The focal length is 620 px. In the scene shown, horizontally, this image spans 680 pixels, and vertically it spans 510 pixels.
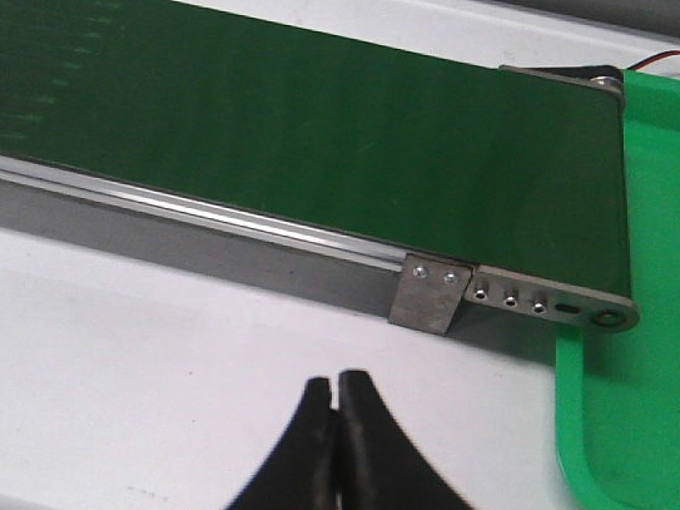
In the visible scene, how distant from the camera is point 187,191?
312mm

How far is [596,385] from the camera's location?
0.345 meters

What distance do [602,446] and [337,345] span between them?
14.9 cm

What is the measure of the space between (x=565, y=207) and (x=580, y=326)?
62mm

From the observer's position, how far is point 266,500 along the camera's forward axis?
0.240ft

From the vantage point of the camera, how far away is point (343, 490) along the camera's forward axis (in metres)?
0.091

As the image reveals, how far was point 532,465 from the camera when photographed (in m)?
0.321

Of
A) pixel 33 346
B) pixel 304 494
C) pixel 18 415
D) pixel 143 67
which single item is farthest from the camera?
pixel 143 67

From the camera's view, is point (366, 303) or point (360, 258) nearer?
point (360, 258)

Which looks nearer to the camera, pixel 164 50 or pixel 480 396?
pixel 480 396

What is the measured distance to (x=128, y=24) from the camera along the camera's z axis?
1.238 ft

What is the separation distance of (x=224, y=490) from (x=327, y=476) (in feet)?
0.799

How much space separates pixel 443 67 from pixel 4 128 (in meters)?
0.251

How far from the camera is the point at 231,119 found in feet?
1.122

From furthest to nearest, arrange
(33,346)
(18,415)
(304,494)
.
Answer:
(33,346) → (18,415) → (304,494)

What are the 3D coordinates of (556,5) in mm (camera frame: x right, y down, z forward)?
(191, -220, 551)

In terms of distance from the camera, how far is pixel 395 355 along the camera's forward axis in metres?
0.349

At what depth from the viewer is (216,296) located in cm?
36.0

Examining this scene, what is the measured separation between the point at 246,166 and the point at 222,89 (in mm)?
59

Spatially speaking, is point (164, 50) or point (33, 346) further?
point (164, 50)

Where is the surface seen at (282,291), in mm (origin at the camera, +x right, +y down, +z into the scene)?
(-34, 21, 363)

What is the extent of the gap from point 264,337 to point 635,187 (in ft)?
0.914

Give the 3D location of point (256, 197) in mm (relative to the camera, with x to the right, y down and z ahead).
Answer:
(-43, -29, 314)
